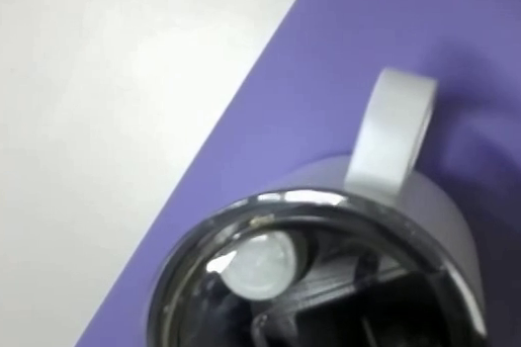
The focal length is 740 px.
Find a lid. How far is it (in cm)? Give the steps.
Position in the image: (314, 293)
Endpoints: (147, 332), (455, 265)
Size in the image = sqrt((455 - 147)^2 + (332 - 265)^2) = 315 px
Actual size: about 7.8 cm
Distance = focal length * actual size / size in the image = 740 * 7.8 / 315 = 18.3 cm
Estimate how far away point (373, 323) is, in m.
0.165
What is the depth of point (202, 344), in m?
0.193
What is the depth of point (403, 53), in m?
0.251
